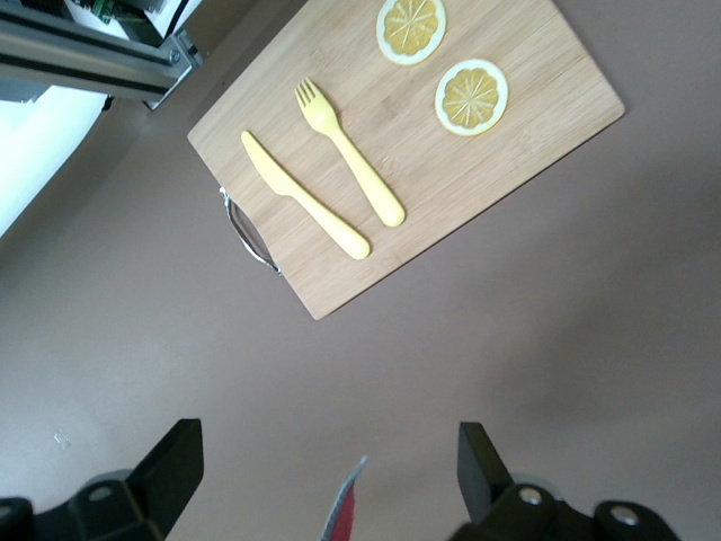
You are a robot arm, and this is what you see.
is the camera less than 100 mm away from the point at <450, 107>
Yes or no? No.
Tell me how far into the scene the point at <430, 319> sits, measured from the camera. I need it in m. 0.43 m.
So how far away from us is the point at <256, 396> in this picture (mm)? 513 mm.
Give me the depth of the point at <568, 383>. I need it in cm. 40 cm.
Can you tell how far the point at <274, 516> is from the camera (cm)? 55 cm.
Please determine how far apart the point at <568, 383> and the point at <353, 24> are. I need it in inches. 15 in.
